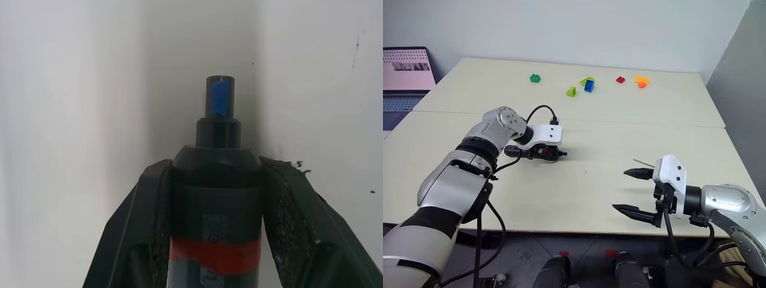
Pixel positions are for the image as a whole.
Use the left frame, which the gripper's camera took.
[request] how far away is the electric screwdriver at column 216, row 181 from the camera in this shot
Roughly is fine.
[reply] 8 centimetres
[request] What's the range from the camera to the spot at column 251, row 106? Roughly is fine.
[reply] 11 centimetres
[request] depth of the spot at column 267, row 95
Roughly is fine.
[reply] 11 centimetres
